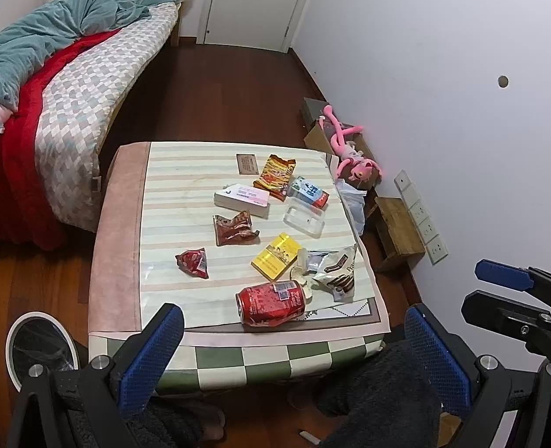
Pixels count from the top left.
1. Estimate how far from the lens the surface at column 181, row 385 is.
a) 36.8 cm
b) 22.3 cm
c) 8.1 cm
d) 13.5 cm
a
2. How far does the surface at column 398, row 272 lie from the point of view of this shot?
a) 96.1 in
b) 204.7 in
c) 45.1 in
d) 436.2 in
c
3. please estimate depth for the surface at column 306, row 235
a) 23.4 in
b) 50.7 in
a
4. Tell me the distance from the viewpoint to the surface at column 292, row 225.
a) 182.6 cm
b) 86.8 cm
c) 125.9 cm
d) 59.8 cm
d
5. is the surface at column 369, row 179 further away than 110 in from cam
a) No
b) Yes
a
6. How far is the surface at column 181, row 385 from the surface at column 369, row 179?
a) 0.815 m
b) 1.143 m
b
